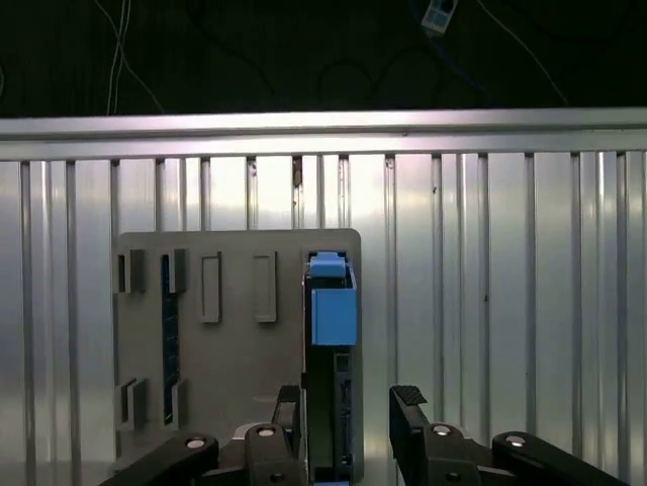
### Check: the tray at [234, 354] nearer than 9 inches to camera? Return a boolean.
False

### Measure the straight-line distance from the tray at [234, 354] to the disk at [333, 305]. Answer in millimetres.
~184 millimetres

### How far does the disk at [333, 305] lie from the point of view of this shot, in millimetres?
~186 millimetres

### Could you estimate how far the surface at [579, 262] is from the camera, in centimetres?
~34.7 centimetres

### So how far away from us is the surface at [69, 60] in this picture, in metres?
~1.208 metres

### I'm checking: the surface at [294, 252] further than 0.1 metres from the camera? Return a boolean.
True

